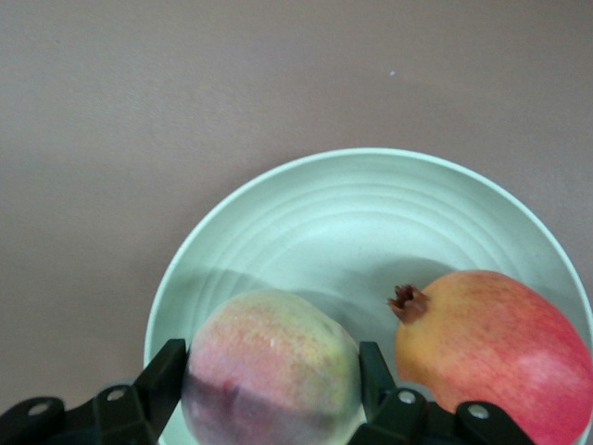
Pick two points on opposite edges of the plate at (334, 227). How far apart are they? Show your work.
True size ≈ 19.0 cm
Edges: (174, 255), (566, 255)
Size in the image = 566 − 174 = 392 px
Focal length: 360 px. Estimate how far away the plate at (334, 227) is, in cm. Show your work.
Distance = focal length × true size ÷ size in the image = 360 × 19.0 ÷ 392 = 17.4 cm
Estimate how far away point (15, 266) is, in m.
0.20
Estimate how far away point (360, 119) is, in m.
0.19
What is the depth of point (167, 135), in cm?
19.7
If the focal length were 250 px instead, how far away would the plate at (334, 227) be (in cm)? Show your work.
Distance = focal length × true size ÷ size in the image = 250 × 19.0 ÷ 392 = 12.1 cm
